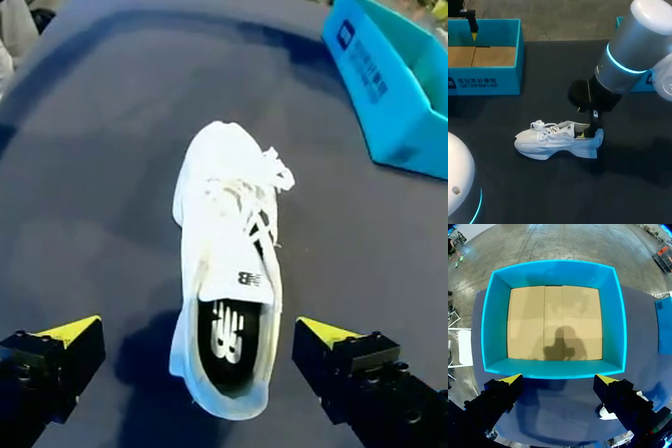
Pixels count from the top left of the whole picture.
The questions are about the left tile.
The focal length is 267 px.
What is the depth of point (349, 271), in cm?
29.1
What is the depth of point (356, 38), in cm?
32.6
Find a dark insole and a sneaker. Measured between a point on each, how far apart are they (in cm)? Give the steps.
Dark insole: at (231, 346), depth ≈ 18.1 cm
Sneaker: at (227, 231), depth ≈ 19.4 cm
Gap across the image ≈ 8.4 cm
Depth gap = 19.4 − 18.1 = 1.3 cm
Straight-line distance = √(gap across the image² + depth gap²) = √(8.4² + 1.3²) = 8.5 cm
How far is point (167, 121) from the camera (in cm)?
34.1
